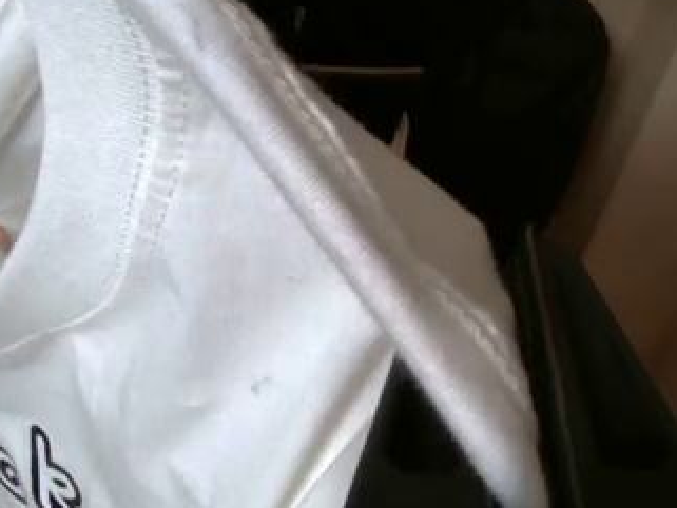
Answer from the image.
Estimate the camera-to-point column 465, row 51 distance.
61.8 centimetres.
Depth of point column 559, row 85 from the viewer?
62.9 centimetres.
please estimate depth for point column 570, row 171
70.2 centimetres.
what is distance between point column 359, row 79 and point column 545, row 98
17.8 centimetres.
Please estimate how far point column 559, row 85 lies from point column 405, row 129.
15.4 centimetres.
